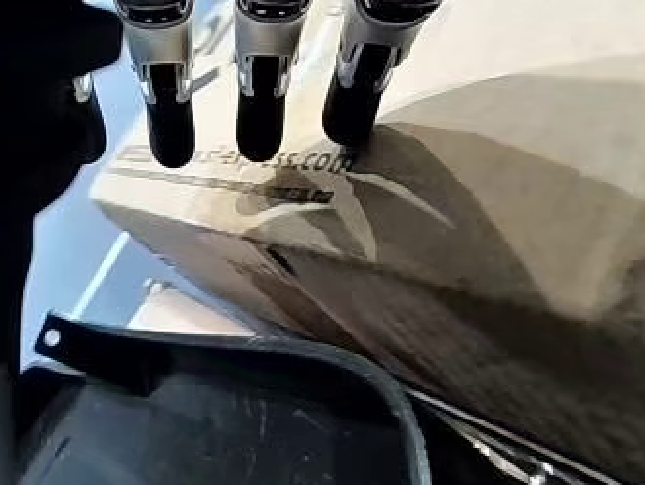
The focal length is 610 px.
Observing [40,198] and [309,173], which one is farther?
[309,173]

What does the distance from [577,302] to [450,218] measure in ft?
0.12

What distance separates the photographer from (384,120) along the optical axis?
0.18 metres

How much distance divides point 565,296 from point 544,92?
5.3 cm

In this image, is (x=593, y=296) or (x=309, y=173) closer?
(x=593, y=296)

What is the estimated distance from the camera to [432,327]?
0.540 ft

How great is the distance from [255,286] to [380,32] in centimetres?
13.3

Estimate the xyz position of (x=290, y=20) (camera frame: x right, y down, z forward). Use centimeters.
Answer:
(-0.7, -4.7, 13.4)

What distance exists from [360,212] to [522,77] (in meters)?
0.05

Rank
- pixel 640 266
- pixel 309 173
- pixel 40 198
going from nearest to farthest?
pixel 40 198 < pixel 640 266 < pixel 309 173

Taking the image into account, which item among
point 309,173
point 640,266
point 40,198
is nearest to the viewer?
point 40,198

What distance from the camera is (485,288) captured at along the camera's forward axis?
5.22 inches

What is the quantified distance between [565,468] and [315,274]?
0.09m

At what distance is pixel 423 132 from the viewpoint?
0.17 meters

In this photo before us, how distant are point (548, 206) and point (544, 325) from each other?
24 mm

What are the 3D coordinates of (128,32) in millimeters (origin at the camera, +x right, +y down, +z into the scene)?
(-42, -46, 131)

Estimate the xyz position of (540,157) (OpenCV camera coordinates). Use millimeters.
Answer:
(46, -18, 142)

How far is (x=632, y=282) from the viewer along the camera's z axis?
0.385ft

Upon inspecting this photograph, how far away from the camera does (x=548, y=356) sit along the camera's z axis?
0.457ft

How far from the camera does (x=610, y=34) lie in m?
0.15

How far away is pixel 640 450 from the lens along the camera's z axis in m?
0.15

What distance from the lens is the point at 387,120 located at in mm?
181
